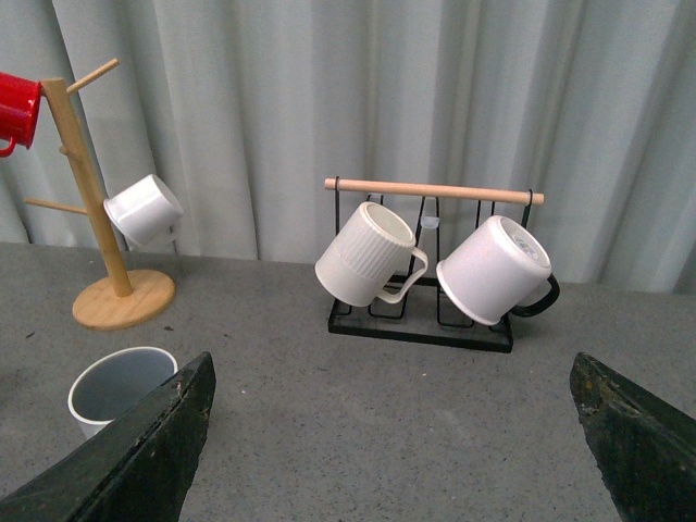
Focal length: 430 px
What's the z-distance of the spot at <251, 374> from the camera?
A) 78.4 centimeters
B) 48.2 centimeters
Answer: B
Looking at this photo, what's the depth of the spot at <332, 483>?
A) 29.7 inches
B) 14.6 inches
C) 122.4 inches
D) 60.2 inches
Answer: B
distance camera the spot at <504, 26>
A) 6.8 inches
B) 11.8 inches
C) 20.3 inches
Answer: C
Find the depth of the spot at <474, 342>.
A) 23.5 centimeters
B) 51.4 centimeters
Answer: B
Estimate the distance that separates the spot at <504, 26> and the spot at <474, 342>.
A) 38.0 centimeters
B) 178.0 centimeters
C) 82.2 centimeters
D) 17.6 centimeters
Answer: A
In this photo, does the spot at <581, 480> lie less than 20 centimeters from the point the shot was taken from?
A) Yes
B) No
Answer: B
